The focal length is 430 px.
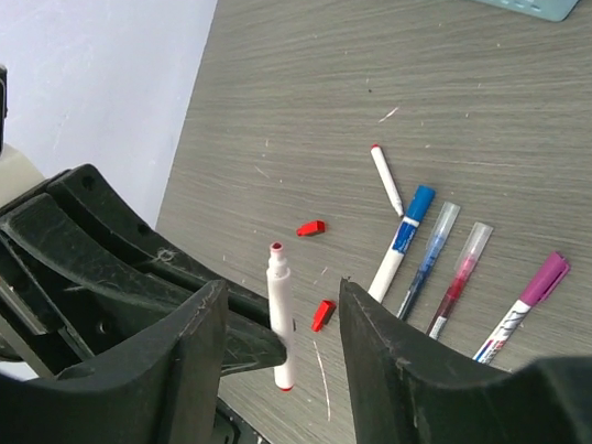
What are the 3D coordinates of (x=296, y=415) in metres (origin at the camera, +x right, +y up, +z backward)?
(0.001, -0.204, -0.449)

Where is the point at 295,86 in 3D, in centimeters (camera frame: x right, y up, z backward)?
(-0.1, 17.3, -55.8)

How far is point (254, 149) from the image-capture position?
0.591 metres

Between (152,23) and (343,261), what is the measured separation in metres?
0.557

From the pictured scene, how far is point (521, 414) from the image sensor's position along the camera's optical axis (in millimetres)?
37

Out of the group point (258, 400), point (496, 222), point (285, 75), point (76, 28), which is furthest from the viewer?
point (76, 28)

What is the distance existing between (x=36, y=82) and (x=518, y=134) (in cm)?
65.1

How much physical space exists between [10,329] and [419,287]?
0.304 metres

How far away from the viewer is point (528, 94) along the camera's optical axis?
351 mm

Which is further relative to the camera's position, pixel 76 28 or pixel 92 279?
pixel 76 28

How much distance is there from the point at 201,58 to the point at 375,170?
0.463 meters

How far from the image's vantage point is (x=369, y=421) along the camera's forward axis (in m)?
0.089

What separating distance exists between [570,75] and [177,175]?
57.1 centimetres

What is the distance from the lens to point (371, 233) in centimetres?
43.0

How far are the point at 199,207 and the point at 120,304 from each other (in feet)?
1.612

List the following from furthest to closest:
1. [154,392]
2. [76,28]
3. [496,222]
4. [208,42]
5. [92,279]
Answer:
[208,42] → [76,28] → [496,222] → [92,279] → [154,392]

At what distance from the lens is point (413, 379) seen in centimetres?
6.4

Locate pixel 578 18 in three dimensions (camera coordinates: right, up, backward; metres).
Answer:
(0.215, 0.155, -0.336)

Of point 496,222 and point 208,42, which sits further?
point 208,42

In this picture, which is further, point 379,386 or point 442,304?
point 442,304

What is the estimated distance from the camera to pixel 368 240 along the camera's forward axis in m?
0.431

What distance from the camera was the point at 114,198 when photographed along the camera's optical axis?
0.651 ft

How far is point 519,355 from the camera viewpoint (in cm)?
31.6
